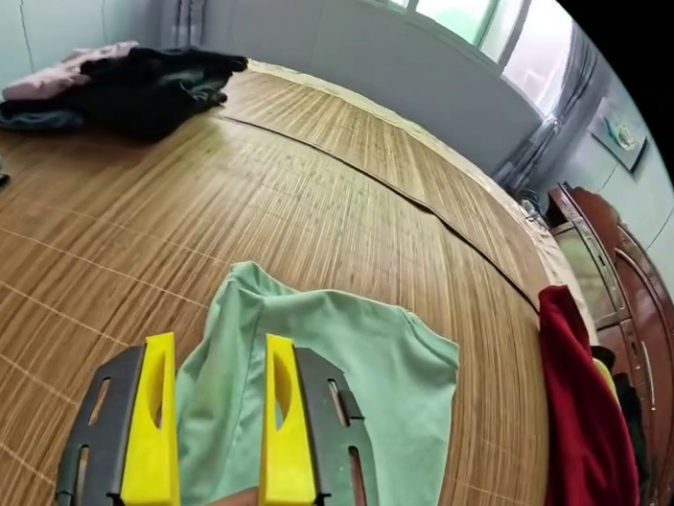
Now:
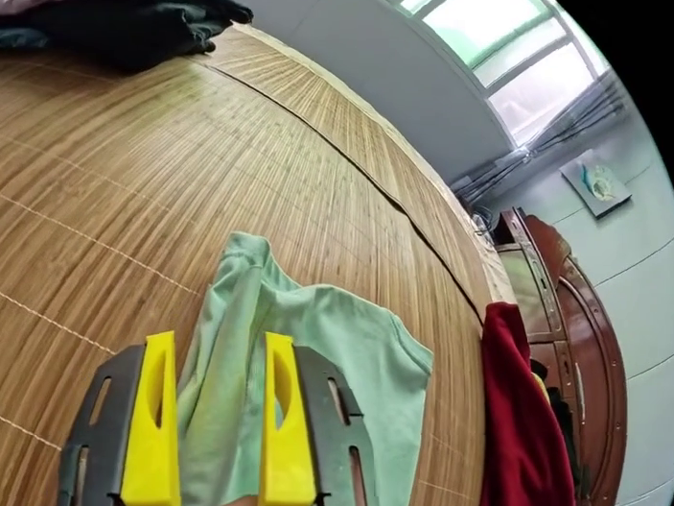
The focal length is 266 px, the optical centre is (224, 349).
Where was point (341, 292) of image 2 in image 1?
[344, 295]
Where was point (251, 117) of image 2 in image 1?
[263, 157]
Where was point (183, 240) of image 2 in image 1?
[204, 272]
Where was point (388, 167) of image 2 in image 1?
[413, 171]
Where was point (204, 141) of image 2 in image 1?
[221, 189]
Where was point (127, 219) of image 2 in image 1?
[161, 262]
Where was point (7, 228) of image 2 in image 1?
[76, 276]
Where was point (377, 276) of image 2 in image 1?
[398, 279]
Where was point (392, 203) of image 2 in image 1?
[417, 206]
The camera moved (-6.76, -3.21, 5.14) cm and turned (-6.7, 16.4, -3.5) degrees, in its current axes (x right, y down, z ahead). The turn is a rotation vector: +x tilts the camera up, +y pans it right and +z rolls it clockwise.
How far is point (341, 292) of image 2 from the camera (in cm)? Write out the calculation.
Same point in image 1: (344, 295)
Lens distortion: too large to triangulate
Depth: about 27.6 cm
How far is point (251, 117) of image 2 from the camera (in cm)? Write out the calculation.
Same point in image 1: (263, 157)
Lens distortion: too large to triangulate
Depth: about 35.6 cm
